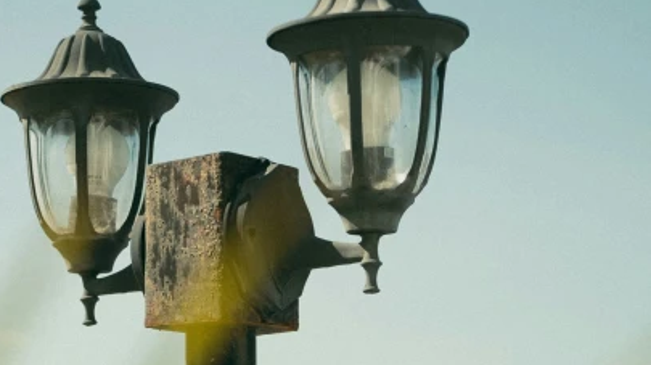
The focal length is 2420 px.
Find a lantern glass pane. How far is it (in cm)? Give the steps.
Pixel: (391, 113)
Edges: (386, 190), (394, 47)
Apparent size = sqrt((394 - 386)**2 + (190 - 47)**2) = 143 px
Real size ~ 15.8 cm
Depth = focal length * real size / apparent size = 2420 * 15.8 / 143 = 267.4 cm
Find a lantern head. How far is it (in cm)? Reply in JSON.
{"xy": [89, 140], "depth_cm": 291.8}
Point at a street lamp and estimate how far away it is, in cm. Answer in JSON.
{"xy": [240, 217], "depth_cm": 254.3}
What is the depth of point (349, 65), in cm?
266.2
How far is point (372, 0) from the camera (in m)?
2.71
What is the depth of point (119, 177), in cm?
293.2
